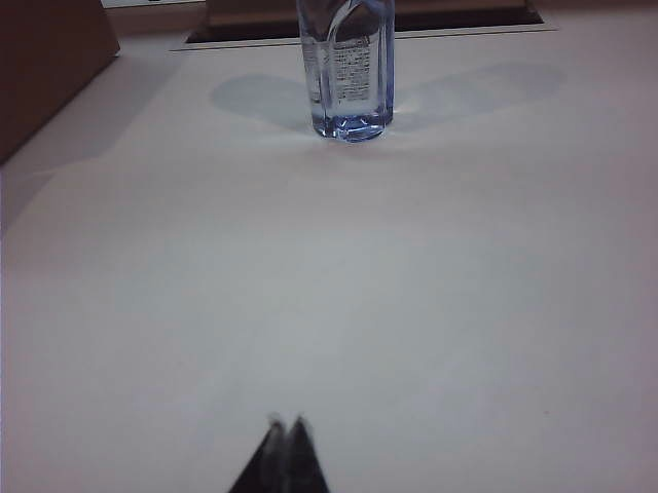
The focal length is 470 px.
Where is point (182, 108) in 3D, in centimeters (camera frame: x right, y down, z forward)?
(-13.0, -11.7, 40.2)

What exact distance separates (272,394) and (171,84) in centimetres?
34.4

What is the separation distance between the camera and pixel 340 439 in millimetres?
185

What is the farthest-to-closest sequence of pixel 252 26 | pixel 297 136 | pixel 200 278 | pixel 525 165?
pixel 252 26, pixel 297 136, pixel 525 165, pixel 200 278

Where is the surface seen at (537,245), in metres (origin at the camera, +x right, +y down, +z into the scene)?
(0.108, 0.001, 0.251)

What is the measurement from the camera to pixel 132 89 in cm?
43.6

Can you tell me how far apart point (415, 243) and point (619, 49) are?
30.8 cm

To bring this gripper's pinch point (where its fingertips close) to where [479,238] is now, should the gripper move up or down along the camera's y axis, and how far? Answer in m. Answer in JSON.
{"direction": "up", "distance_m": 0.041}

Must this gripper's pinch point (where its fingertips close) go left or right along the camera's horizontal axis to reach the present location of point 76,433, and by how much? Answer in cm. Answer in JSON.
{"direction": "left", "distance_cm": 9.8}

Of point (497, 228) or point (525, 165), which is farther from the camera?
point (525, 165)

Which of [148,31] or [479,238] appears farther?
[148,31]

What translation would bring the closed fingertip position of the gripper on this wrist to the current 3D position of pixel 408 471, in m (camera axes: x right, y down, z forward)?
(0.036, 0.047, 0.078)

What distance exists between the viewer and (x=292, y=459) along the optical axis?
180mm

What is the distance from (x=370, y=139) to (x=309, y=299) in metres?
0.15

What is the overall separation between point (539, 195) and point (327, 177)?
132 millimetres

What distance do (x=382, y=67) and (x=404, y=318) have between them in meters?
0.18

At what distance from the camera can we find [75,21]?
1.419 feet

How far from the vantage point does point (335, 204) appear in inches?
11.43

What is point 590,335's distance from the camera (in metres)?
0.21

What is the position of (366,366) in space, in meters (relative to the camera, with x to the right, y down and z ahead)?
(0.014, 0.054, 0.207)

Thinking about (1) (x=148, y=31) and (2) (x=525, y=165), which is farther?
(1) (x=148, y=31)

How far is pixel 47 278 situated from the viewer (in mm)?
264

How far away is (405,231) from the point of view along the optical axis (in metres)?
0.27

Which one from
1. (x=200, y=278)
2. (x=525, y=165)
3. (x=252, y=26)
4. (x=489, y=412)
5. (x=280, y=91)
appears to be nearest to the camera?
(x=489, y=412)

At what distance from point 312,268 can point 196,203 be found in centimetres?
10.0

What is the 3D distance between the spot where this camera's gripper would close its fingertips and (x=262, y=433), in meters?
0.10

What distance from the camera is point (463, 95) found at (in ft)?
1.24
